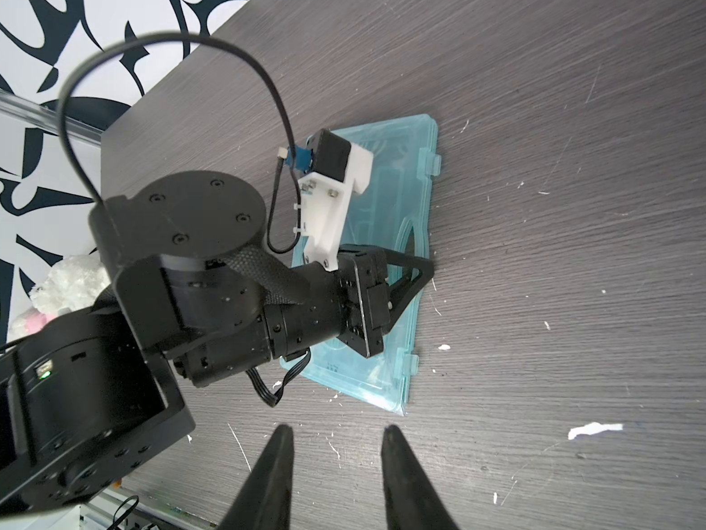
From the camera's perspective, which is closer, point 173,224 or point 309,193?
point 173,224

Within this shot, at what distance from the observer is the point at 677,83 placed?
21.2 cm

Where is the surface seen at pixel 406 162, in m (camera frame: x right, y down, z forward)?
(0.054, -0.097, 0.310)

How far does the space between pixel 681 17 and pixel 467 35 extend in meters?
0.15

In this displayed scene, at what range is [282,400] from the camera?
1.239ft

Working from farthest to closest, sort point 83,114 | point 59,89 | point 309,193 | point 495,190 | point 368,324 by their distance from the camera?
point 83,114
point 59,89
point 495,190
point 309,193
point 368,324

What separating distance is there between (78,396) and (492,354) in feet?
0.90

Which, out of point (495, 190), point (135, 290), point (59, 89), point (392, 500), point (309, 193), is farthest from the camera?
point (59, 89)

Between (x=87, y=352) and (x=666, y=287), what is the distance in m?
0.35

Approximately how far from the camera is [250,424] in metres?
0.40

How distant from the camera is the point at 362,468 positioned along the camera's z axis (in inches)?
12.33

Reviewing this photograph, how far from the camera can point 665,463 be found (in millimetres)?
201

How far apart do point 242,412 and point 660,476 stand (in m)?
0.42

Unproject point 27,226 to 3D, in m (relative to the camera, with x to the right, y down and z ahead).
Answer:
(-0.680, -0.075, 0.613)

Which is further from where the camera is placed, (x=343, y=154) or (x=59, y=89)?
(x=59, y=89)

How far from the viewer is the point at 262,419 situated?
394 millimetres

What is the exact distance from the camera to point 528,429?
0.790ft

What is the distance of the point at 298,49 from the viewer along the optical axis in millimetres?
406

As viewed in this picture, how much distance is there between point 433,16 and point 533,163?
178mm

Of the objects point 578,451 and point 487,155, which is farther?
point 487,155

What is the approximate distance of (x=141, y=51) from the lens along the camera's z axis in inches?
22.05

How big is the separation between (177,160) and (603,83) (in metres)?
0.60

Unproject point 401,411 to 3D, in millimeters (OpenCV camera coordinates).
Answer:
(47, 133, 294)
